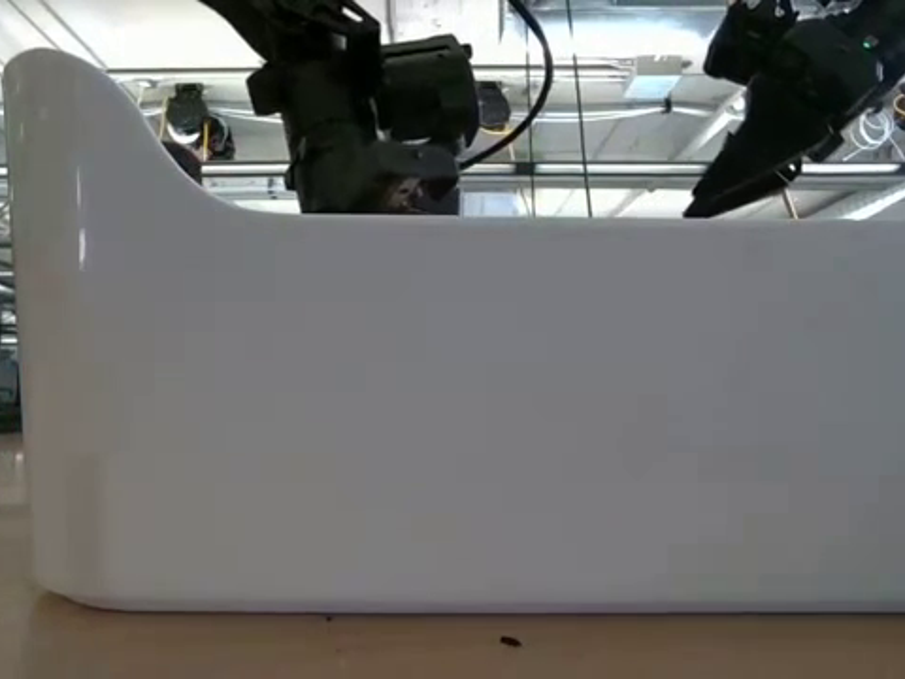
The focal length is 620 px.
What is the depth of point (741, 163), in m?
0.40
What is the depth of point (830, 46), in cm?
33.6
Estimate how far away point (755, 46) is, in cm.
41.2
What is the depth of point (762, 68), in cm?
42.9
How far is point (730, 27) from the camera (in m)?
0.42
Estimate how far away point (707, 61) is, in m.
0.45
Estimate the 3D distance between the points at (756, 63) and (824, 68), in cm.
10.1
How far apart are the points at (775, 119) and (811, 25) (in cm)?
6.2
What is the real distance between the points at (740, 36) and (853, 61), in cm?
10.2
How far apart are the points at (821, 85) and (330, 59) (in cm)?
32.0
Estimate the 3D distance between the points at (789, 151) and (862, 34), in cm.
9.3
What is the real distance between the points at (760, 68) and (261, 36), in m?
0.35
